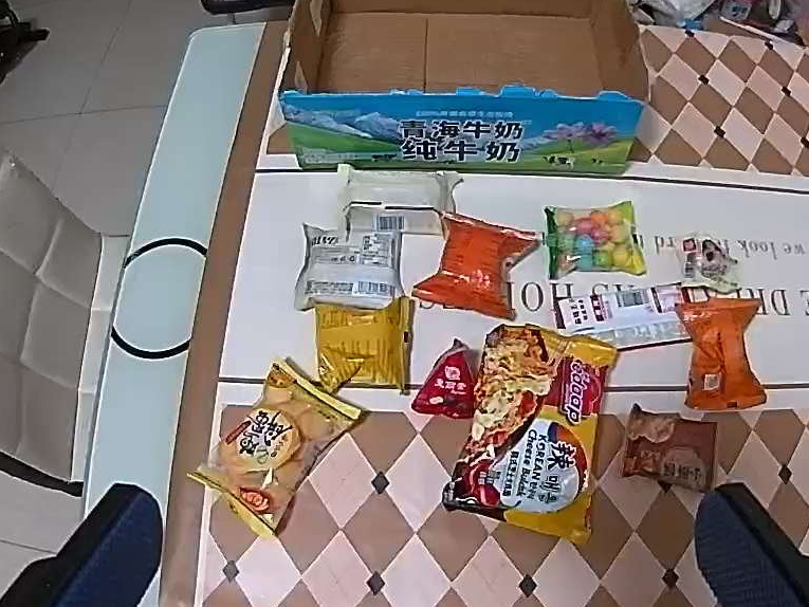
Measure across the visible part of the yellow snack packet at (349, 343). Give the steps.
Physical size ≈ 7.9 cm
Opposite edges: (316, 344), (409, 343)
Size in the image = √((409 − 316)² + (344 − 343)²) = 93 px
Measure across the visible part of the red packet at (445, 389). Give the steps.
Physical size ≈ 5.4 cm
Opposite edges: (442, 414), (450, 348)
Size in the image = √((450 − 442)² + (414 − 348)²) = 66 px
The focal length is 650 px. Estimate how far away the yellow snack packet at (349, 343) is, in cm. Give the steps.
Depth = focal length × physical size / size in the image = 650 × 7.9 / 93 = 55.2 cm
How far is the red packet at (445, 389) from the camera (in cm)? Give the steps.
Depth = focal length × physical size / size in the image = 650 × 5.4 / 66 = 53.2 cm
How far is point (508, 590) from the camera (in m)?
0.471
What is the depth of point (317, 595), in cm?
47.2
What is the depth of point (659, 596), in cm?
46.2
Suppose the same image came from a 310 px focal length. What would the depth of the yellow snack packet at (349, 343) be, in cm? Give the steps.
Depth = focal length × physical size / size in the image = 310 × 7.9 / 93 = 26.3 cm
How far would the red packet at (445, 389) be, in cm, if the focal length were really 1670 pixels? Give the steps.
Depth = focal length × physical size / size in the image = 1670 × 5.4 / 66 = 136.6 cm
